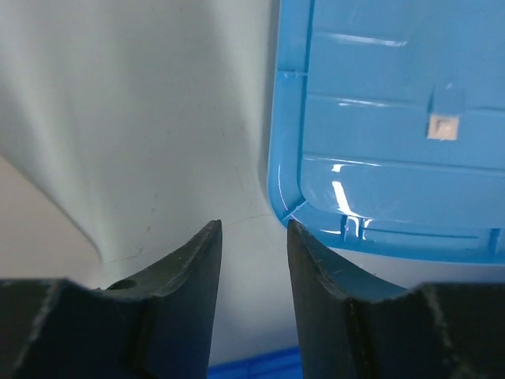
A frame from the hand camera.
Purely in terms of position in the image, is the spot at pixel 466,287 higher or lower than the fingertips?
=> lower
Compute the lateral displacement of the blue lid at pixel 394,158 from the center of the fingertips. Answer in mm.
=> 103 right
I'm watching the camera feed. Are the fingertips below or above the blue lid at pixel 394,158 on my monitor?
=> below
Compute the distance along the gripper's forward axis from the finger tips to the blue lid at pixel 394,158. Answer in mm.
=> 80
